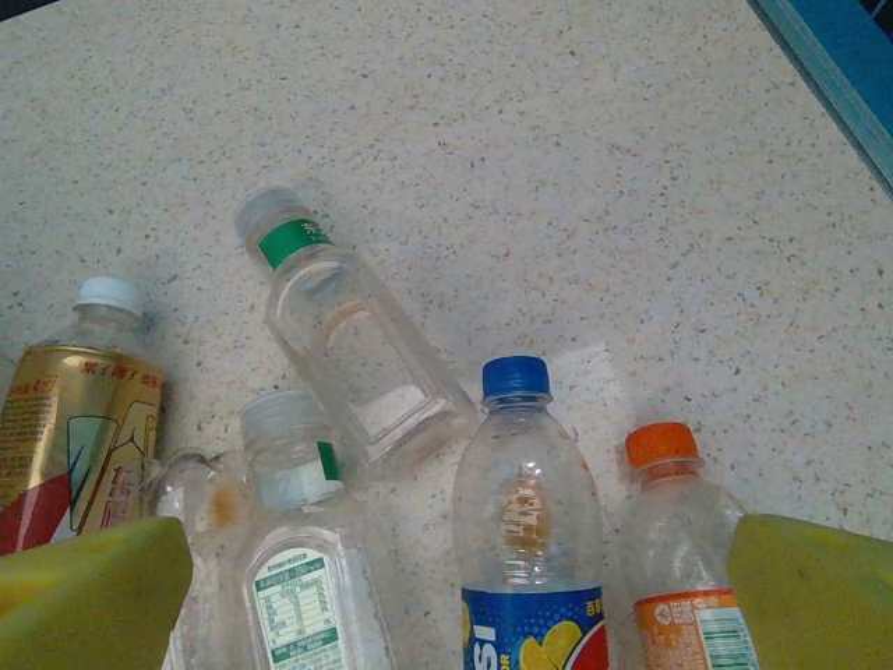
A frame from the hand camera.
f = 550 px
Query: After a left-right flip of the picture, where would the orange-capped bottle located at (680, 559) sit relative to the blue-capped bottle located at (530, 531): right or left?
Result: Left.
Query: Would a gripper starting at the left edge of the image have less or more risk of hitting the orange-capped bottle located at (680, 559) than one at the right edge?
Result: Less.
